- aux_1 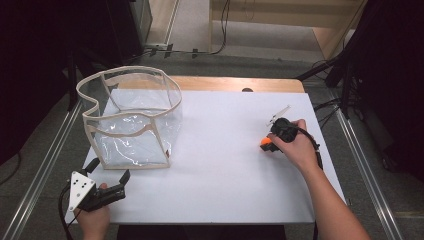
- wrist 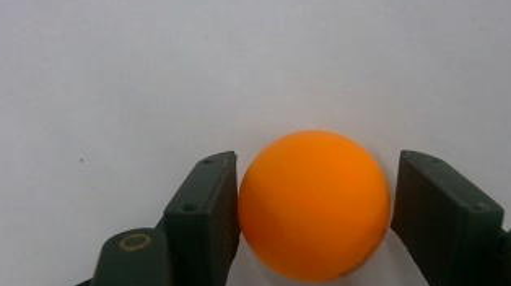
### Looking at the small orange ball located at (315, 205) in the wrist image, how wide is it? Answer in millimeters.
Probably around 39 mm.

